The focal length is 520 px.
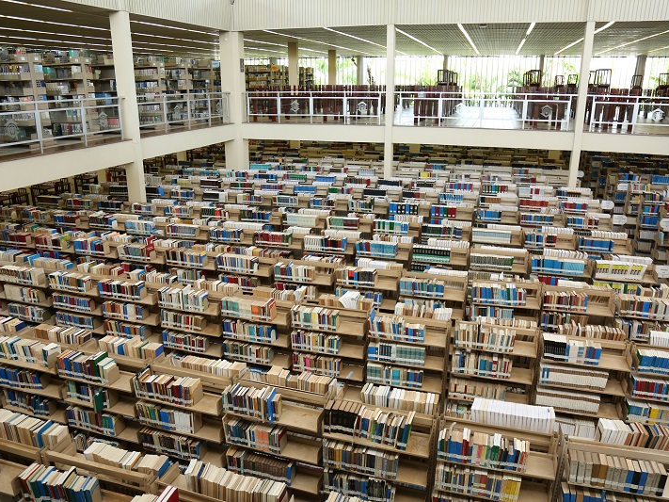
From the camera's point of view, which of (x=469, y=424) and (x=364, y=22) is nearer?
(x=469, y=424)

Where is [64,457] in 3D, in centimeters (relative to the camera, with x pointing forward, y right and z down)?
(446, -234, 179)

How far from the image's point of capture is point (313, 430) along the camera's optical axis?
16.1 ft

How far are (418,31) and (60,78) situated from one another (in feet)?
35.2

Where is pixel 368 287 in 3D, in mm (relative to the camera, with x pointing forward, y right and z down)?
(7816, 509, 553)

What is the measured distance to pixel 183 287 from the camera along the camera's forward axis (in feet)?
24.6

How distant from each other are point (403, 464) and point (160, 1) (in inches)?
453

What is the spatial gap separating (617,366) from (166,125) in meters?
11.2

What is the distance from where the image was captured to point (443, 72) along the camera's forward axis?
2108 centimetres

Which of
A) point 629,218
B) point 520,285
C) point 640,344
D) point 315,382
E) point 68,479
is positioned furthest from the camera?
point 629,218

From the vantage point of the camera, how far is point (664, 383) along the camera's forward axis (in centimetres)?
569

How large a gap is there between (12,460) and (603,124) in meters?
15.0

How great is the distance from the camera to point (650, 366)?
571 cm

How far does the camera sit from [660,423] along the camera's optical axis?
225 inches

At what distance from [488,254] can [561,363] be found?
2747mm

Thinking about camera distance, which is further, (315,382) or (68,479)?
(315,382)

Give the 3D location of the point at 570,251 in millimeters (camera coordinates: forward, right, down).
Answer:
(8609, 3898, 0)

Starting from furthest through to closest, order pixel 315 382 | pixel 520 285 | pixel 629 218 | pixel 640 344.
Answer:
pixel 629 218, pixel 520 285, pixel 640 344, pixel 315 382

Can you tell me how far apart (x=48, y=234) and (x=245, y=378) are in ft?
19.7

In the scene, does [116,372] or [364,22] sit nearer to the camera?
[116,372]

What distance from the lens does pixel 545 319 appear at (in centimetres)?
731

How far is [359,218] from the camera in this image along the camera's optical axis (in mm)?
10062

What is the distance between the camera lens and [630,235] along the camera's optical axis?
42.5ft
